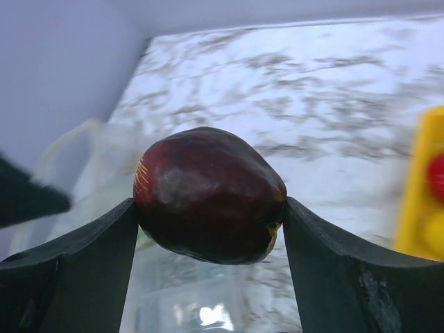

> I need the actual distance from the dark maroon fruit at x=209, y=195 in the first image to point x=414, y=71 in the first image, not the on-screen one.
Just about 0.386 m.
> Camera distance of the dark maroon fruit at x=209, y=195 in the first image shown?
The camera is 0.118 m from the dark maroon fruit at x=209, y=195 in the first image shown.
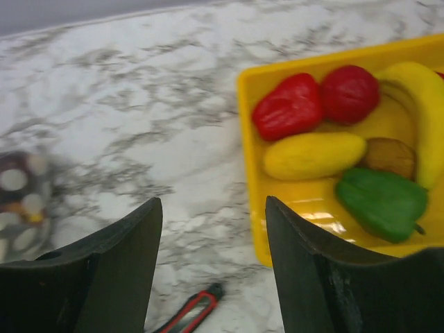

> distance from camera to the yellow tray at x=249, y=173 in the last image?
Looks like 0.319 m.
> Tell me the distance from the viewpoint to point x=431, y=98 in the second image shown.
About 0.289 m from the camera.
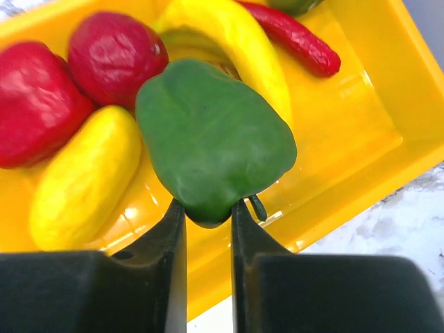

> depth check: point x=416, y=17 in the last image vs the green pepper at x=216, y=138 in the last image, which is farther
Point x=416, y=17 in the last image is further away.
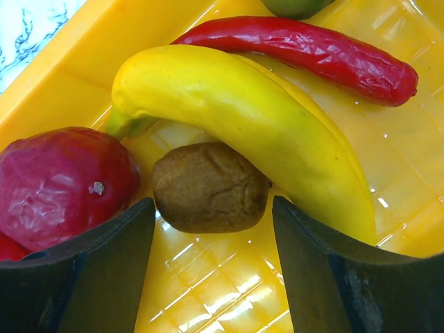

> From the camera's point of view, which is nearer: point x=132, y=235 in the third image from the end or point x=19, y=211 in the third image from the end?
It's point x=132, y=235 in the third image from the end.
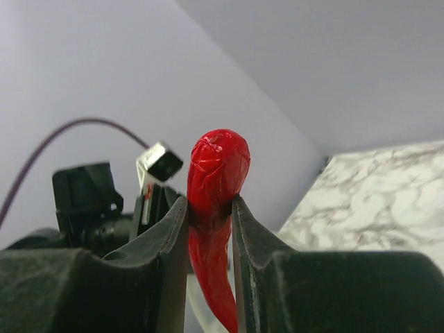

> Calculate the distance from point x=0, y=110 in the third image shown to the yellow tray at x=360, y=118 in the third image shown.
Around 0.311 m.
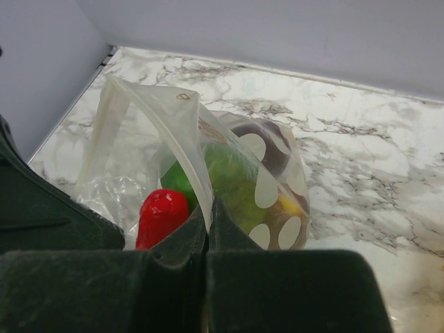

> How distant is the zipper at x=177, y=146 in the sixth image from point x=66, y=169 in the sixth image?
Somewhere around 0.451 m.
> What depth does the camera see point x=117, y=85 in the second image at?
Estimated at 0.451 m.
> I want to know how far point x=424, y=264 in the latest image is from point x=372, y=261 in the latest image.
Roughly 0.054 m in a straight line.
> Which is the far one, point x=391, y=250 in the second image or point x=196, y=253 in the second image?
Point x=196, y=253 in the second image is the farther one.
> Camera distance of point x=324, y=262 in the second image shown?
It's about 0.062 m away.
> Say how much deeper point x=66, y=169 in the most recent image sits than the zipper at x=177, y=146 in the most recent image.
Just about 0.364 m.
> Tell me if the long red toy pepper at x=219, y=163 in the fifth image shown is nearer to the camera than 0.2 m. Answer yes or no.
Yes
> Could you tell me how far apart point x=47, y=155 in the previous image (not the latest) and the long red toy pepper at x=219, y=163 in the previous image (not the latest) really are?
I'd say 0.591 m.
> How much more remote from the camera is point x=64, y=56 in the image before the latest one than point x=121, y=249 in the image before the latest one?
Estimated 0.524 m.
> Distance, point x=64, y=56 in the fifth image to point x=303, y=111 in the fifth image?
I'd say 0.588 m.
